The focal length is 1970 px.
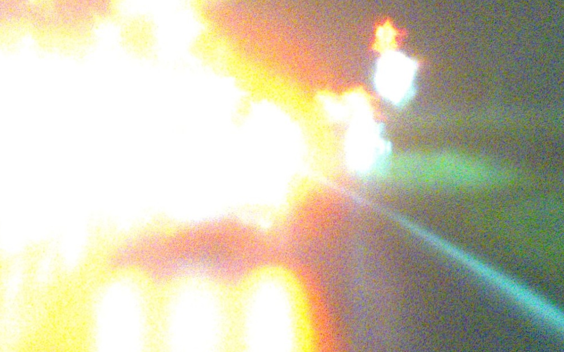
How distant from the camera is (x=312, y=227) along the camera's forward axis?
54.8 feet

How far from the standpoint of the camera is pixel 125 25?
6760cm

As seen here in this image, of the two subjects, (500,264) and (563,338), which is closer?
(563,338)

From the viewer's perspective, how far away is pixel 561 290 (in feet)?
49.1

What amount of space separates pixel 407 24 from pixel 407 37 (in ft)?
1.46

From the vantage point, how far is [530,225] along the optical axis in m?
20.9

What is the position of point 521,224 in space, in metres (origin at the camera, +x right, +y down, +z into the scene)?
(2.60, 0.52, 21.35)

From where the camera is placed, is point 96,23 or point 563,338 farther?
point 96,23

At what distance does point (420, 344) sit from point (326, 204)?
5338 mm

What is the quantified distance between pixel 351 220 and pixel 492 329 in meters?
4.69

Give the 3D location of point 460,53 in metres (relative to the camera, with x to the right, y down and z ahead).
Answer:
(6.33, -4.30, 69.65)

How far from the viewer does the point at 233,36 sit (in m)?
68.0

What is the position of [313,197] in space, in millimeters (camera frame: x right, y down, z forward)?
(272, 180, 16654)

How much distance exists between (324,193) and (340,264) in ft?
2.01

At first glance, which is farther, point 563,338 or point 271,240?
point 271,240

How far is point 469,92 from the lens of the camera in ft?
228

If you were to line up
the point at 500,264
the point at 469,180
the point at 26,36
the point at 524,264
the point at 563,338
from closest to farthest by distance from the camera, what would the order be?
the point at 563,338 → the point at 500,264 → the point at 524,264 → the point at 469,180 → the point at 26,36

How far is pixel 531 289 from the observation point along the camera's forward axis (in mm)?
14005

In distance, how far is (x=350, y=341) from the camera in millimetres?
11206

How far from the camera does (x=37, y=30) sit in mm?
67339

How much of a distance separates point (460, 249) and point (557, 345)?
611cm

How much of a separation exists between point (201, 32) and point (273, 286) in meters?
51.6

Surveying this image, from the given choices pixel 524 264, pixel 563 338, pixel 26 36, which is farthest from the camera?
pixel 26 36
